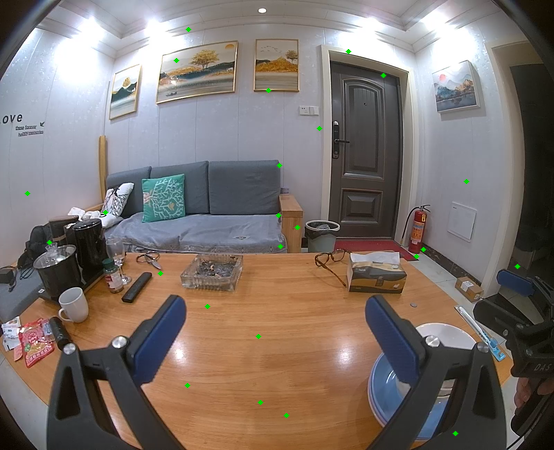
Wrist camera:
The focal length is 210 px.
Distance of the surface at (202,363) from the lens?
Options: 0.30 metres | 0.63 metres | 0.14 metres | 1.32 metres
0.30 metres
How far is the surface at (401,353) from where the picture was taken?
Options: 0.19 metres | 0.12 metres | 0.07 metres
0.07 metres
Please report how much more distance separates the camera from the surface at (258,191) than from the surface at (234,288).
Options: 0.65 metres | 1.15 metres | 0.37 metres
1.15 metres
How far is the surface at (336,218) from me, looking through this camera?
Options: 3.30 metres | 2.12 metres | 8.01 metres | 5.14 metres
2.12 metres
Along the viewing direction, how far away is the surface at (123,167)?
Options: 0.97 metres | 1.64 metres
1.64 metres
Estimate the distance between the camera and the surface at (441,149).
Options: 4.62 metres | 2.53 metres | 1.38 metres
1.38 metres
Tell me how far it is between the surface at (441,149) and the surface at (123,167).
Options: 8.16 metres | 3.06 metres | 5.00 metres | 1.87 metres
3.06 metres
